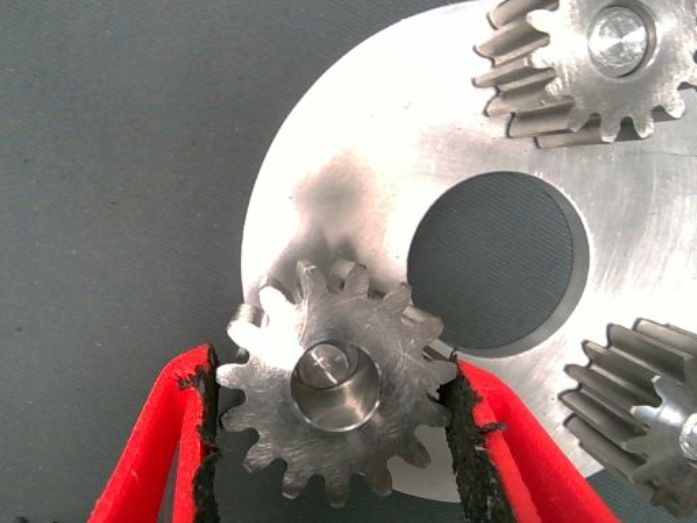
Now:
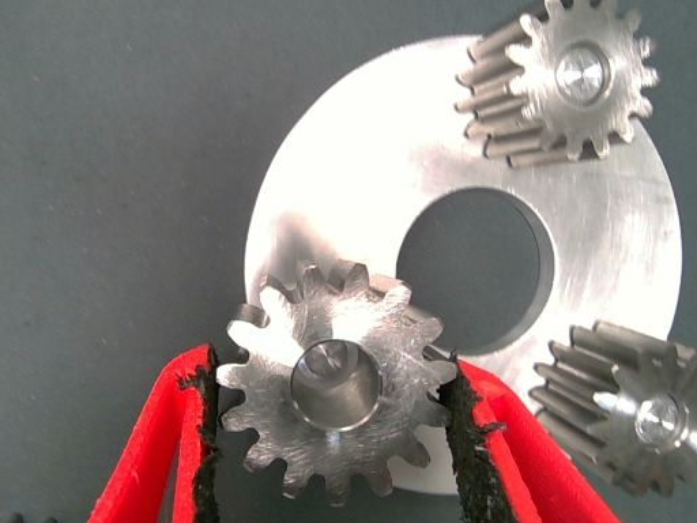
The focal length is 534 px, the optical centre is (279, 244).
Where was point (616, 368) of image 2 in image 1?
[657, 377]
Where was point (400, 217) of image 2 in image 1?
[411, 209]
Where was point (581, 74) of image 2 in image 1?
[620, 39]
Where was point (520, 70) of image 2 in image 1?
[545, 38]
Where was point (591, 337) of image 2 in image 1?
[631, 337]
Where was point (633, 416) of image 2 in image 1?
[678, 429]
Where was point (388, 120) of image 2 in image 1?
[396, 100]
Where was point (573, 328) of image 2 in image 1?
[611, 327]
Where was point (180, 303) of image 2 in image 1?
[176, 304]
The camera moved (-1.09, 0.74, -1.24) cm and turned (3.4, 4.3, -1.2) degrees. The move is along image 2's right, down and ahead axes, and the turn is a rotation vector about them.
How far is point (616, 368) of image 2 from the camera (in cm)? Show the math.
Same point in image 1: (657, 377)
Lens distortion: small
Corrected for the turn = (657, 377) rotated by (-3.4, -4.3, 1.2) degrees = (602, 411)
Shift in y = 411 - 368 = 43 px
Pixels from centre = 411 - 244 = 167 px
Depth = (focal length · move down - pixels from centre · move ahead) / shift = (534 · 0.74 - 167 · (-1.24)) / 43 = (395.16 - (-207.08)) / 43 = 602.24 / 43 = 14.0 cm
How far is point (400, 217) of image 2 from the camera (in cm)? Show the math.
Same point in image 1: (411, 209)
Lens distortion: small
Corrected for the turn = (411, 209) rotated by (-3.4, -4.3, 1.2) degrees = (369, 243)
Shift in x = 369 - 400 = -31 px
Pixels from centre = 369 - 279 = 90 px
Depth = (focal length · move right - pixels from centre · move ahead) / shift = (534 · (-1.09) - 90 · (-1.24)) / (-31) = (-582.06 - (-111.6)) / (-31) = -470.46 / (-31) = 15.2 cm
